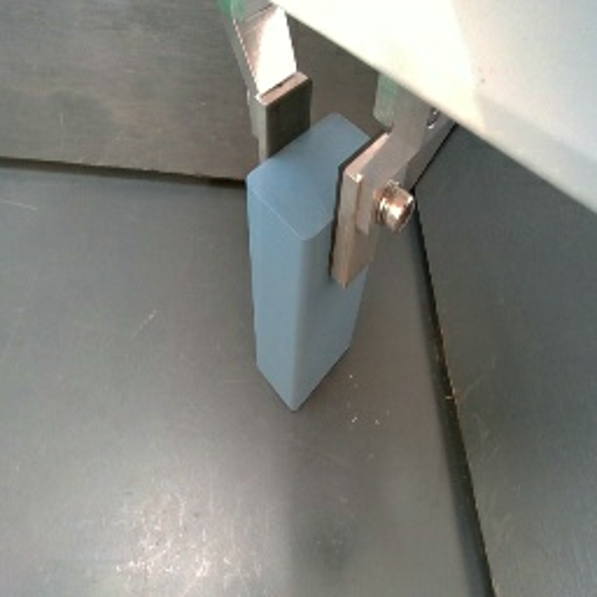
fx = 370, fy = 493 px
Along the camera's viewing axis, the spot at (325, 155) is 14.2 cm out.
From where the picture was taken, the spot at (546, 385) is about 16.9 cm away.
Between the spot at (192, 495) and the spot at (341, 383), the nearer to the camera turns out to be the spot at (192, 495).
